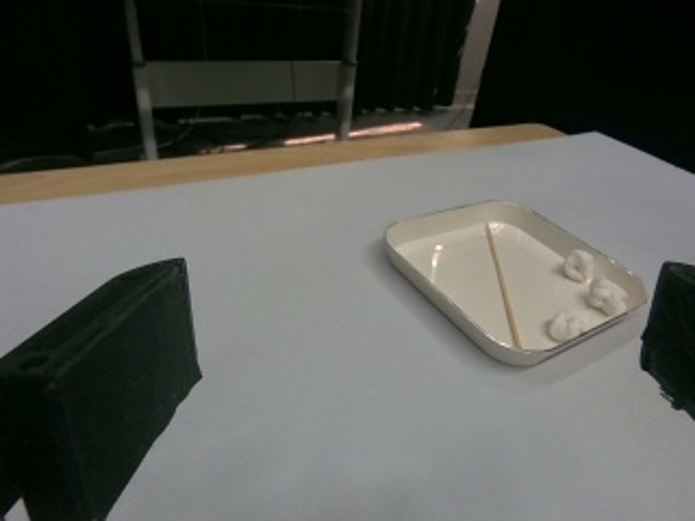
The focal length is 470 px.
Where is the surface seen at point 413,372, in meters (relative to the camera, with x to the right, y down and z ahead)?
(0.037, 0.061, 0.257)

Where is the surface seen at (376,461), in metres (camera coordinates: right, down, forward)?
(0.013, 0.090, 0.211)

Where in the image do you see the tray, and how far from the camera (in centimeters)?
(424, 278), 29.9 centimeters

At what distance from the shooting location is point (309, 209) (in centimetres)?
39.1

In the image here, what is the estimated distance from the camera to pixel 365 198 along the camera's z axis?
41.6cm

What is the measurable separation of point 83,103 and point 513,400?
1.645 m

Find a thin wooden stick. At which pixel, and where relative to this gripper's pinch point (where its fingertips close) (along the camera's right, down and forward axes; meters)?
(502, 287), offset (0.093, 0.013, 0.215)

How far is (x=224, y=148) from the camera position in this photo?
6.293ft

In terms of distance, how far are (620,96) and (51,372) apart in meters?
1.243

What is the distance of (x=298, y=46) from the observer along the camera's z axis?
189.2 cm

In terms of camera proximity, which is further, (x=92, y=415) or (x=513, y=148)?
(x=513, y=148)

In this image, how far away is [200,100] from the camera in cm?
167.9

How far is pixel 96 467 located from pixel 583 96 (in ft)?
4.277

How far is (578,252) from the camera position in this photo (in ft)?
1.126

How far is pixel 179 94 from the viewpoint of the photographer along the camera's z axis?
5.366ft

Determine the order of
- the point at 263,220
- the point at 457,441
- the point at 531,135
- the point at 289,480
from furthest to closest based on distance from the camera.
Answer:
1. the point at 531,135
2. the point at 263,220
3. the point at 457,441
4. the point at 289,480

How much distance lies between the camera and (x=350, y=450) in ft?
0.701

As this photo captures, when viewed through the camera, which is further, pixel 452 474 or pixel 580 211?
pixel 580 211

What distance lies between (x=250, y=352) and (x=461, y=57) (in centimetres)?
270.8
